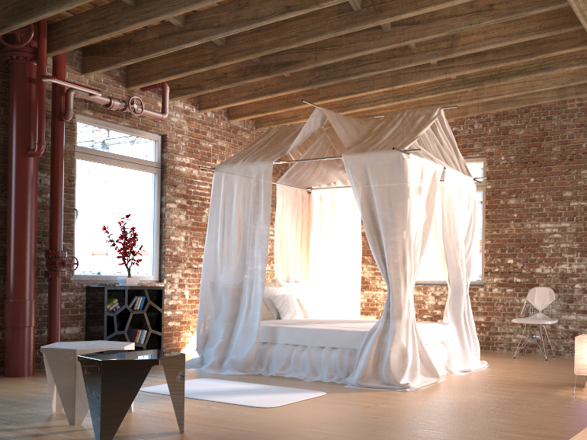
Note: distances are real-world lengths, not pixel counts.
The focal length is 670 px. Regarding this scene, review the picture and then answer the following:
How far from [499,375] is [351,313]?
7.30 ft

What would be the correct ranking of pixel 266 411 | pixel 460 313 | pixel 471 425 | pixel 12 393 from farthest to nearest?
1. pixel 460 313
2. pixel 12 393
3. pixel 266 411
4. pixel 471 425

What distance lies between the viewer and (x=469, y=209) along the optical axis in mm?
7254

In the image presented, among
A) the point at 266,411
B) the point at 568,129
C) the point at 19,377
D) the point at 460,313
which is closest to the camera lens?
the point at 266,411

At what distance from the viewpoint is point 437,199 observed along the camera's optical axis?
7.63 m

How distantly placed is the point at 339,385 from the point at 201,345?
1.74 m

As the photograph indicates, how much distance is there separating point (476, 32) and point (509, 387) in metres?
3.56

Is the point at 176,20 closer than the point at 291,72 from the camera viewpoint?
Yes

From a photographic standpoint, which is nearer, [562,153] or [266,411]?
[266,411]

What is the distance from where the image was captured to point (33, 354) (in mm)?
6576

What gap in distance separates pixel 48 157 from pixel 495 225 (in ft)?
18.3

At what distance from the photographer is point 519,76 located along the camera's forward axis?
774 cm

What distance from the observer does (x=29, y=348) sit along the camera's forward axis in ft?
21.4

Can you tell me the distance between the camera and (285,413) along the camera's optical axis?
4.68 m

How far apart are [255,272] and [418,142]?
7.31 ft

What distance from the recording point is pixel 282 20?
6.81 metres

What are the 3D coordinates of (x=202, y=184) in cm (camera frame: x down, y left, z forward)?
(-46, 118, 898)

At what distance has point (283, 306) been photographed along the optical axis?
293 inches

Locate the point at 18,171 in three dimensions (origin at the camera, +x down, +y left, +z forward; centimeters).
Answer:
(-44, 254, 659)

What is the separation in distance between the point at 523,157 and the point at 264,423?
234 inches

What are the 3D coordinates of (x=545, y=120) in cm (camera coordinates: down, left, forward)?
(-131, -330, 873)

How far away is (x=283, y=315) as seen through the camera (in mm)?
7363

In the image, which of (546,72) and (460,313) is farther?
(546,72)
